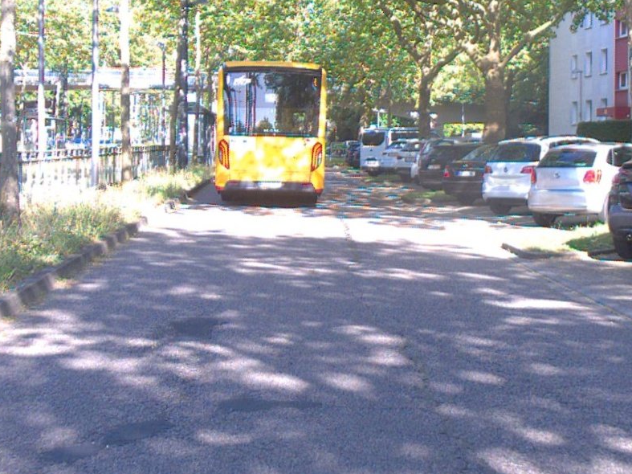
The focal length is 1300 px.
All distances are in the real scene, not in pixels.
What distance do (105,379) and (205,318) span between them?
2892mm

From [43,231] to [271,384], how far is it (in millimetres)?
7986

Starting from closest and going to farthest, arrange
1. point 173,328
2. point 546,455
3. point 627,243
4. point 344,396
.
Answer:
point 546,455, point 344,396, point 173,328, point 627,243

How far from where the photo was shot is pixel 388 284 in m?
13.9

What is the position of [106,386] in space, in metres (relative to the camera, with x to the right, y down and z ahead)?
(-1.29, 0.87, 8.03)

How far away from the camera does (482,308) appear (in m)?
12.1

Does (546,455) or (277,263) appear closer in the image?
(546,455)

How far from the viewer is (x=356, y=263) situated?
16.2 m

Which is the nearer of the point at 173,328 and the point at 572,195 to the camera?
the point at 173,328

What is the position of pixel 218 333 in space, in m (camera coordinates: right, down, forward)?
(-0.77, 0.73, 10.32)

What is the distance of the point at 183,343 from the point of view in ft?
32.1

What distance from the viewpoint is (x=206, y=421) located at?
709 cm

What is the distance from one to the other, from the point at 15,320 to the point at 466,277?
5.89 metres

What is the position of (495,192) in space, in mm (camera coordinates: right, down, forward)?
(3755, -896, 27164)

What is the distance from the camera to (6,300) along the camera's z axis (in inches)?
426

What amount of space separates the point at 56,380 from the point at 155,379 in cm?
62

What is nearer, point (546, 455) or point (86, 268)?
point (546, 455)

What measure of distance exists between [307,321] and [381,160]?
43850 mm

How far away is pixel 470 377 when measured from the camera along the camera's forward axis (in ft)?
28.4

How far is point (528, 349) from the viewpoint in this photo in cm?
981

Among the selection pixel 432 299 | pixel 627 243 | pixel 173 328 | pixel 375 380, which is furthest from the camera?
pixel 627 243

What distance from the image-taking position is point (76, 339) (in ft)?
32.2

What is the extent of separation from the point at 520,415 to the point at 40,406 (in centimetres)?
273
